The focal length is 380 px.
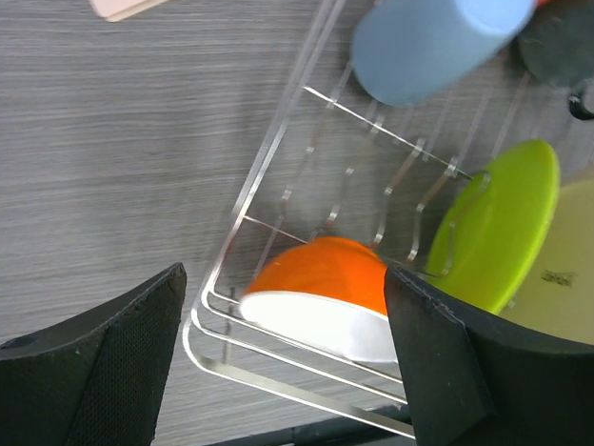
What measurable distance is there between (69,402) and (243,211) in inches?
9.47

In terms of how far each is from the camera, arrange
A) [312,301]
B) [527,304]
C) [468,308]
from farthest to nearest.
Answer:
1. [527,304]
2. [312,301]
3. [468,308]

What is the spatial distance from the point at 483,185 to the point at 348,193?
4.27 inches

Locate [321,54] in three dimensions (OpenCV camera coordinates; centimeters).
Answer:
(2.0, -13.8, 30.7)

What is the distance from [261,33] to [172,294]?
0.24m

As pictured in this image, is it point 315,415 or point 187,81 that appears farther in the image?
point 315,415

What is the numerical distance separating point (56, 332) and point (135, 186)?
220 millimetres

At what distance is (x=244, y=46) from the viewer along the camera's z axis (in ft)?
0.96

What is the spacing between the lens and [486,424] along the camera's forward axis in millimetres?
72

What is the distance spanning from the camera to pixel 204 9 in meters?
0.28

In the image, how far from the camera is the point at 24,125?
0.863ft

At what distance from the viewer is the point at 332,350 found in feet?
0.93

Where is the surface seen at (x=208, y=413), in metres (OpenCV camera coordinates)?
(-0.074, 0.160, 0.311)

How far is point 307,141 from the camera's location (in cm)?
31.0

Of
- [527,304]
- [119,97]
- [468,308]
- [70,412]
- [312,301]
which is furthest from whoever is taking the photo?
[119,97]

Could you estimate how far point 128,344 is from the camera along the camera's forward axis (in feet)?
0.30

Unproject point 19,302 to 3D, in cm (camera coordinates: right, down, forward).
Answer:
(-20.5, 5.9, 27.2)

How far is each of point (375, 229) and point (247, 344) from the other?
14.8cm

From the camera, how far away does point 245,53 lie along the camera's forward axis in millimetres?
293

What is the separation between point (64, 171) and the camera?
0.27 metres

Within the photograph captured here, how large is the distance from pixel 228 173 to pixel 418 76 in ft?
0.51

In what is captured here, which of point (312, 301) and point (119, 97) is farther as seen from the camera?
point (119, 97)
